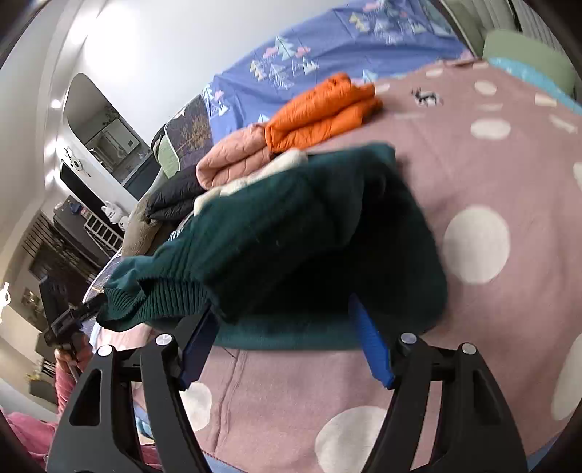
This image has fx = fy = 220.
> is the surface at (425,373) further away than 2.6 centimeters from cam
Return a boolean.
true
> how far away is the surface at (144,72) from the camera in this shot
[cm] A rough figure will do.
106 centimeters
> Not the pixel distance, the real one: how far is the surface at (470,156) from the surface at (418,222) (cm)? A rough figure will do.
13 centimeters
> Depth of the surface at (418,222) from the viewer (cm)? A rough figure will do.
15 centimeters
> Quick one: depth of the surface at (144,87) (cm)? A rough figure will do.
116 centimeters
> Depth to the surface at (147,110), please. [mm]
1307 millimeters
